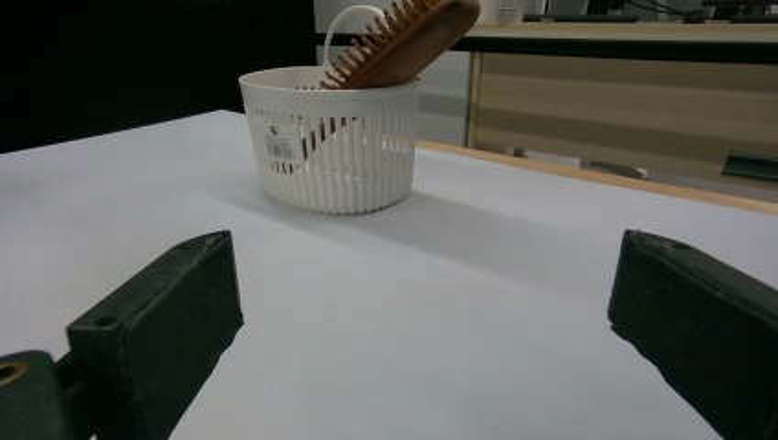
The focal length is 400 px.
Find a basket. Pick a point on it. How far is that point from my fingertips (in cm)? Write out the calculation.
Where the fingertips would meet: pixel (419, 243), depth: about 11.2 cm
Basket: pixel (333, 136), depth: about 29.5 cm
Forward = object depth - fingertip depth = 29.5 - 11.2 = 18.3 cm
Right of the fingertips: about -4.9 cm
Down from the fingertips: about -6.8 cm
Straight-line distance = sqrt(forward^2 + right^2 + down^2) = sqrt(18.3^2 + (-4.9)^2 + (-6.8)^2) = 20.1 cm
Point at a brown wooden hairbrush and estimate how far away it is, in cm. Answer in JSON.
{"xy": [417, 32], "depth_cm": 25.0}
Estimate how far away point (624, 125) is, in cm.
125.7
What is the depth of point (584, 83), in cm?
126.7
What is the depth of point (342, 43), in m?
1.335
